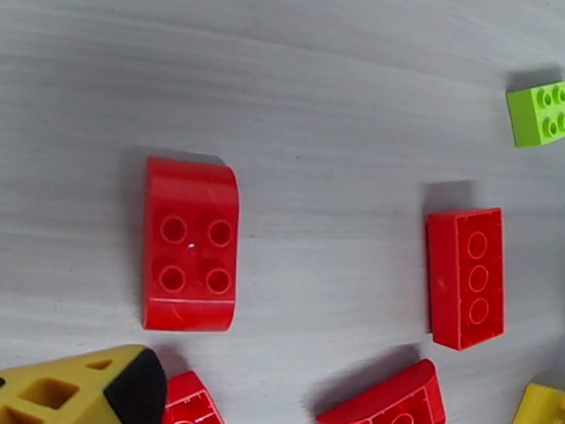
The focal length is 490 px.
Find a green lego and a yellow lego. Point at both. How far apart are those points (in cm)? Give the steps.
Green lego: at (548, 112), depth ≈ 26.3 cm
Yellow lego: at (548, 411), depth ≈ 25.4 cm
Gap in the image plane ≈ 18.5 cm
Depth gap = 26.3 - 25.4 = 0.9 cm
Total distance = √(gap in the image plane² + depth gap²) = √(18.5² + 0.9²) = 18.5 cm
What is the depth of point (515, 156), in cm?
27.4
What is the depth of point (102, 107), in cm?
15.6
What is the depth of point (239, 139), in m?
0.185
